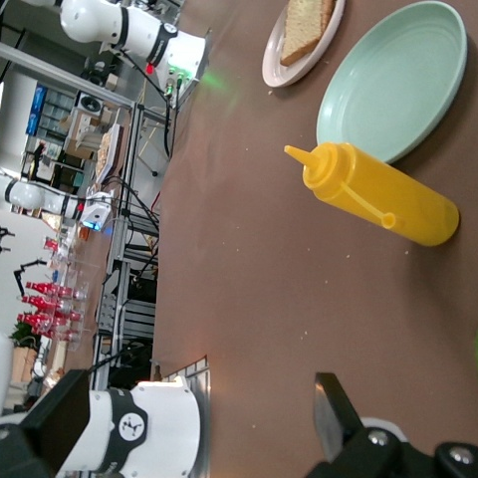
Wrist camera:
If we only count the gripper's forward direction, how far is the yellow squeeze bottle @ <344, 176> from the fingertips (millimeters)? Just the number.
129
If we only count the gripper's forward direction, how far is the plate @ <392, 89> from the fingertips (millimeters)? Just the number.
309
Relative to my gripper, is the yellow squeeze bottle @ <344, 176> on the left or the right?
right
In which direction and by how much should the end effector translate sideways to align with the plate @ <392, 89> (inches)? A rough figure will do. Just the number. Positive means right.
+8
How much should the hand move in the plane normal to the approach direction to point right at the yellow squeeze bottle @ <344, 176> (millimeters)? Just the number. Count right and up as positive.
+95, +92
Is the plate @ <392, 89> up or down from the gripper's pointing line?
up
